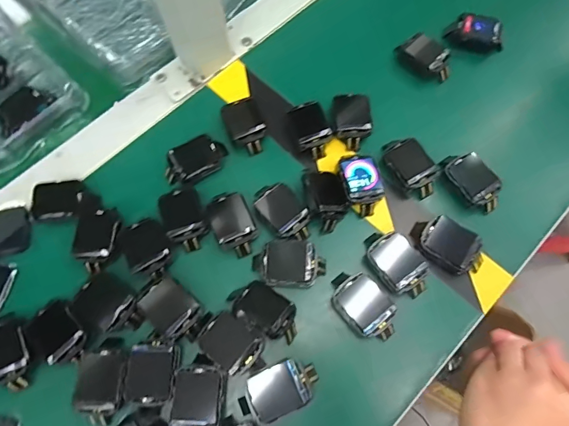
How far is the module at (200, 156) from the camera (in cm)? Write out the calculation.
Endpoints: (166, 177), (226, 148)
True size ~ 5.4 cm
Apparent size = sqrt((226 - 166)**2 + (177 - 148)**2) = 67 px
Focal length ~ 400 px
Depth = focal length * true size / apparent size = 400 * 5.4 / 67 = 32.2 cm
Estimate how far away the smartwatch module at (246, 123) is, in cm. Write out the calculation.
Endpoints: (234, 102), (258, 153)
True size ~ 4.9 cm
Apparent size = sqrt((258 - 234)**2 + (153 - 102)**2) = 56 px
Depth = focal length * true size / apparent size = 400 * 4.9 / 56 = 35.0 cm
